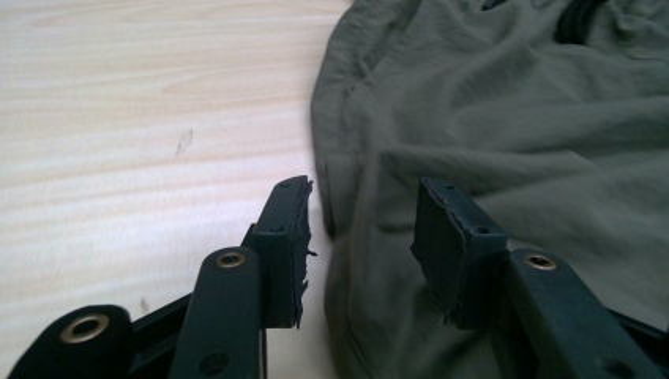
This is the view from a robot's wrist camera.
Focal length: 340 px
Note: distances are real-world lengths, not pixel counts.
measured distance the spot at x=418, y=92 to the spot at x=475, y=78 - 1.7 inches
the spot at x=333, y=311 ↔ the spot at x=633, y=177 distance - 7.5 inches
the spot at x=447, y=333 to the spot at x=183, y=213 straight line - 4.8 inches
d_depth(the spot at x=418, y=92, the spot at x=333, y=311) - 3.1 inches
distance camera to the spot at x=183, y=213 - 6.2 inches
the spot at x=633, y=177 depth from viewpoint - 7.6 inches
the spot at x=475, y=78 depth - 8.8 inches
